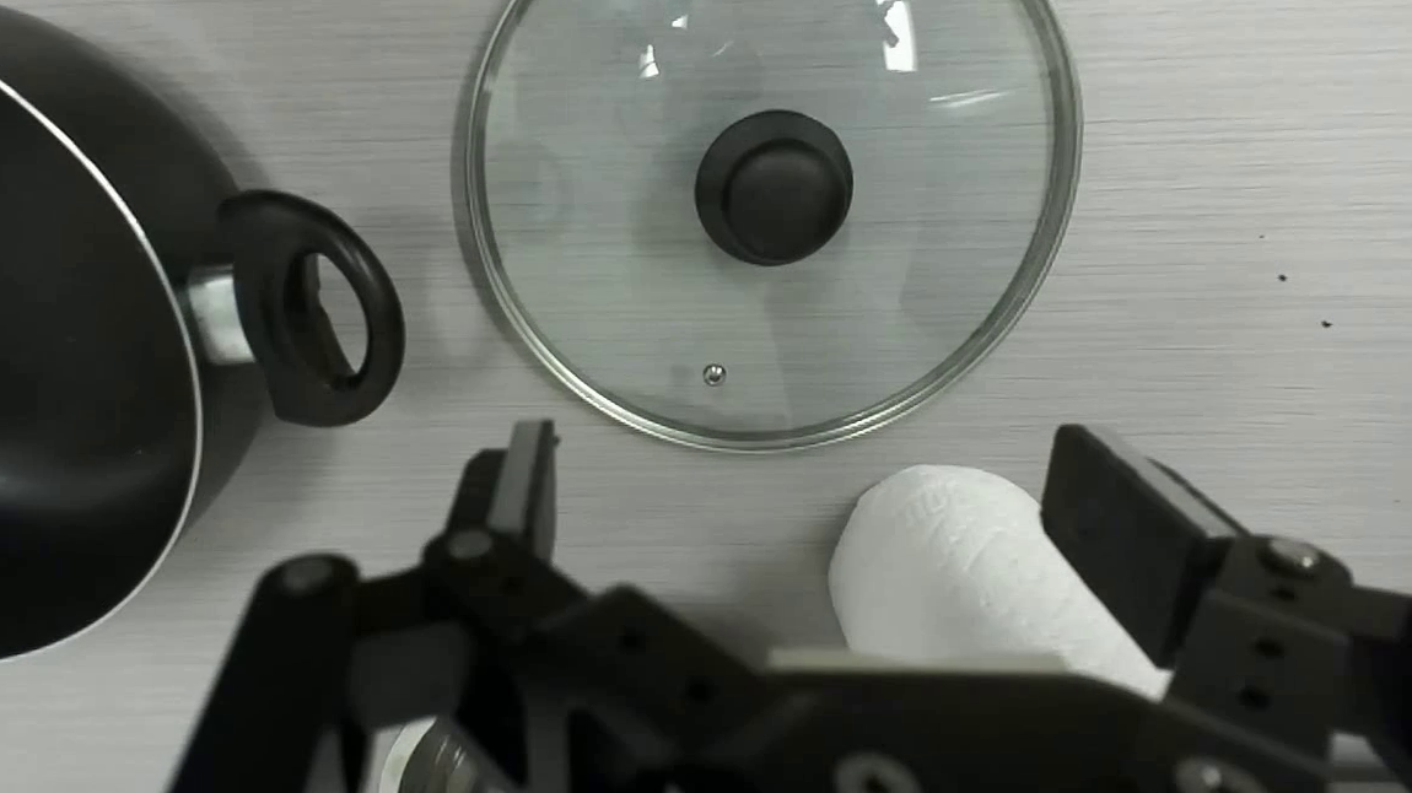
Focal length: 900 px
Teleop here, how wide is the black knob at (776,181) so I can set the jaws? 5.9 centimetres, roughly.
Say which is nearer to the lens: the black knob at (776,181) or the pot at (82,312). That would be the black knob.
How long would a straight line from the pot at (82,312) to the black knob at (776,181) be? Close to 31.7 centimetres.
